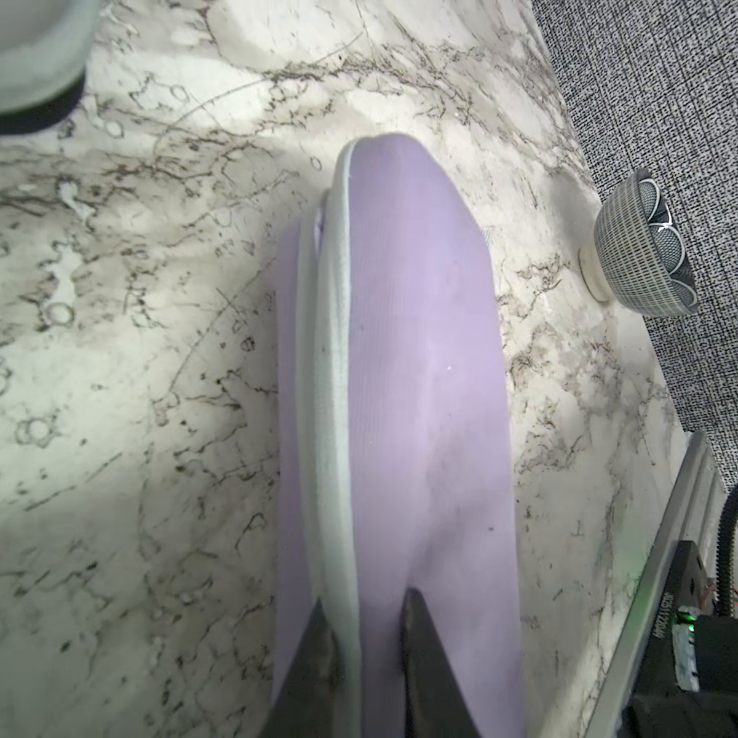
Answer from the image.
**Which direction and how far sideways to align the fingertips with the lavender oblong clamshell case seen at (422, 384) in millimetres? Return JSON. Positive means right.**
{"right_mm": 16}

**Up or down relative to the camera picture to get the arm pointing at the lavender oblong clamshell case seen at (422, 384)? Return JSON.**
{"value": "up"}

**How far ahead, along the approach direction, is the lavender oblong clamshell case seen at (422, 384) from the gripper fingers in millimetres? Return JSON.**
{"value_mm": 32}

